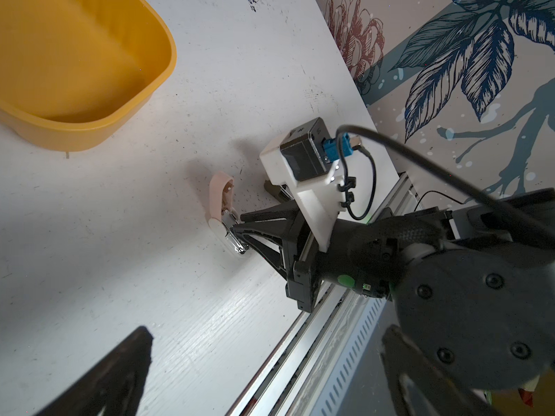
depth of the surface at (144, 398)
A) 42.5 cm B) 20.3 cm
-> B
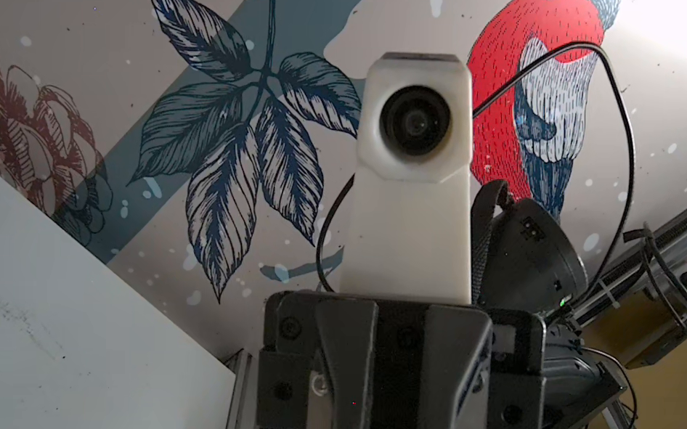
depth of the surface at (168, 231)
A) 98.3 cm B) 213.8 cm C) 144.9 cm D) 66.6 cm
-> D
